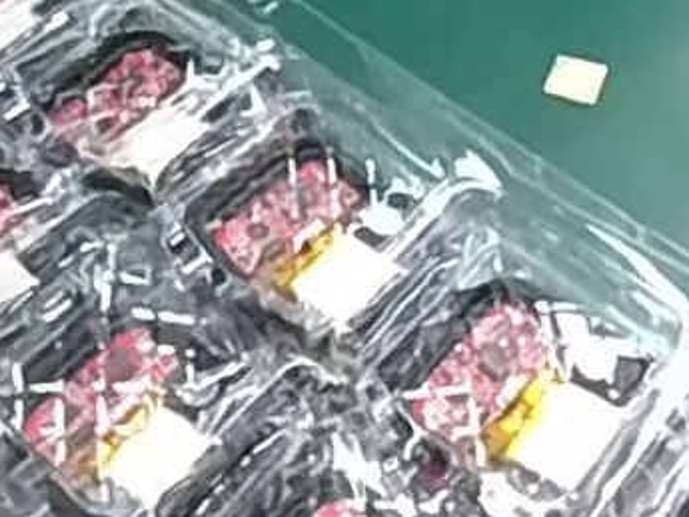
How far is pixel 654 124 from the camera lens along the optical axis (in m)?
0.358

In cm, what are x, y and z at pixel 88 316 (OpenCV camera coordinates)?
(-4.9, 1.1, 23.9)

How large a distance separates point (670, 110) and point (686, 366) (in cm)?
15.5

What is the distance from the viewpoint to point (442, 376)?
0.234m

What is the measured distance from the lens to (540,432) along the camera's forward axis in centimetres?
22.6

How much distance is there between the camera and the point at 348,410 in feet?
0.759

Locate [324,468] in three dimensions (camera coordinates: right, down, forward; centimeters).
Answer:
(-0.3, 3.8, 22.7)

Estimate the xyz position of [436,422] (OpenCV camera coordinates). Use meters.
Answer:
(0.017, 0.030, 0.230)

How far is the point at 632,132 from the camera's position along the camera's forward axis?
1.175ft

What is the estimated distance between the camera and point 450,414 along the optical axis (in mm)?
230

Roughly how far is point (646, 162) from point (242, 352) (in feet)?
0.537

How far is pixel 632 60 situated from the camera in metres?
0.369

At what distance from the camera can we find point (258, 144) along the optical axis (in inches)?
10.19

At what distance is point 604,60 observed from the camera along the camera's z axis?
0.370 metres
